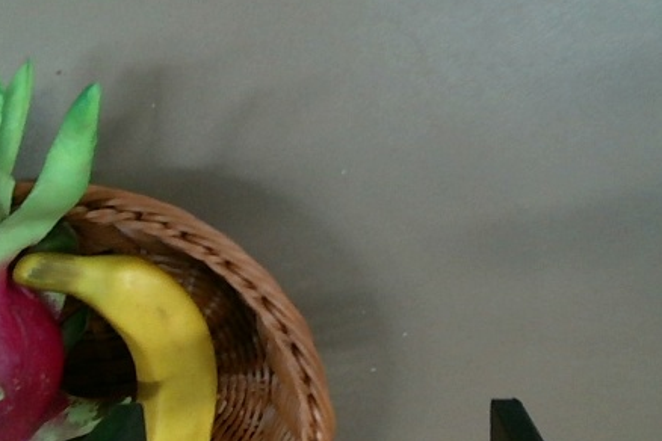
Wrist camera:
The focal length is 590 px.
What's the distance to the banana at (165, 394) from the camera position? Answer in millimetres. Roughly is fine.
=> 288 mm
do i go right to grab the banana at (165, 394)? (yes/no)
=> No
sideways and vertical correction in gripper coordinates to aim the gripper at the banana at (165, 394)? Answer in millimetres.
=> 83 mm to the left; 51 mm down
